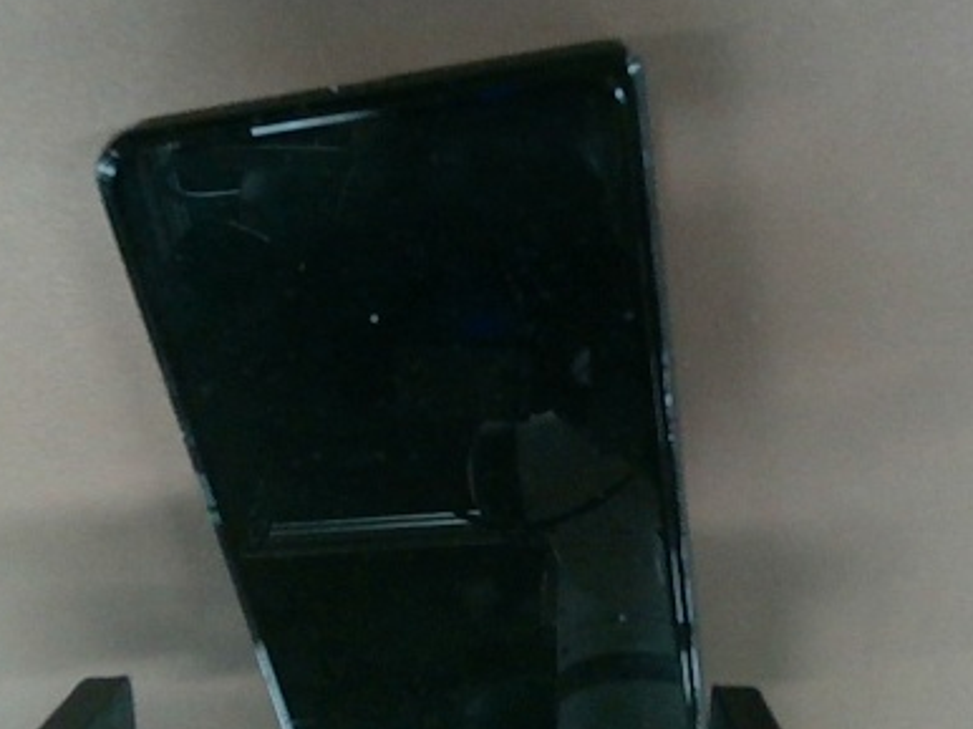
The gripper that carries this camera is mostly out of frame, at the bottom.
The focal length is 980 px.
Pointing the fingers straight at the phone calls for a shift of 0.0in to the left and 1.8in up.
